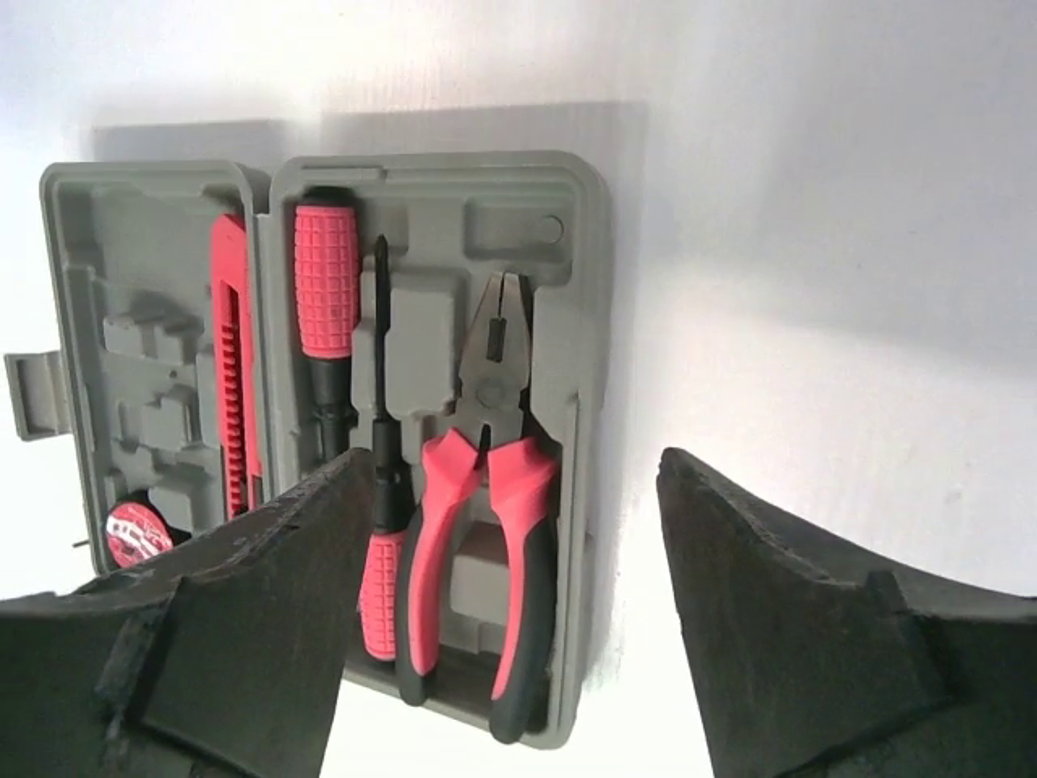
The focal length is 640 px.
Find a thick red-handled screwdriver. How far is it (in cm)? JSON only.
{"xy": [326, 222], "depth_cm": 21.6}
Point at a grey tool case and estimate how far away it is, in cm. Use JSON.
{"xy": [127, 384], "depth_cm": 29.1}
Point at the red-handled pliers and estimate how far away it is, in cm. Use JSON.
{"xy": [495, 357], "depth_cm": 20.2}
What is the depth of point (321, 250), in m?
0.22
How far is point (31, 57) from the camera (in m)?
0.29
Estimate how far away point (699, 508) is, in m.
0.11
